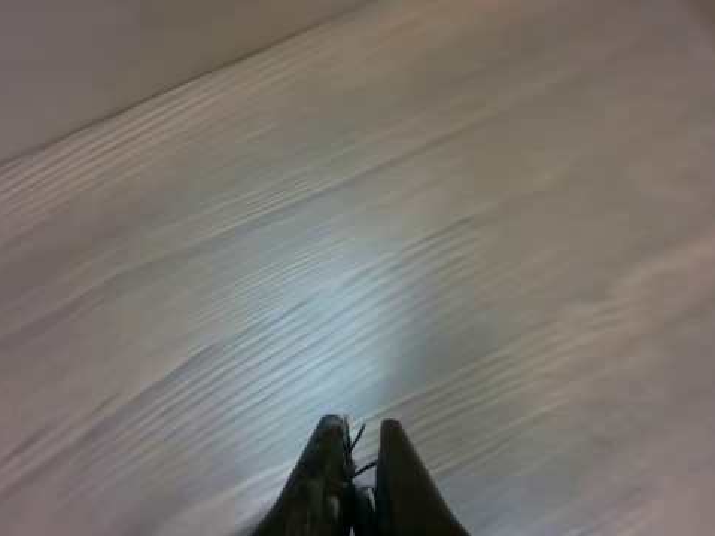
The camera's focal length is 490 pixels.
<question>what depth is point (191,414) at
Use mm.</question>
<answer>432 mm</answer>
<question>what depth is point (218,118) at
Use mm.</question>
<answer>489 mm</answer>
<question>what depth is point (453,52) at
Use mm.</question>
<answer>498 mm</answer>
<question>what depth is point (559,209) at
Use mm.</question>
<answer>462 mm</answer>
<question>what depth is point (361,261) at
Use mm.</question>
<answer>456 mm</answer>
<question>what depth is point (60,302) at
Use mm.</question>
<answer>455 mm</answer>
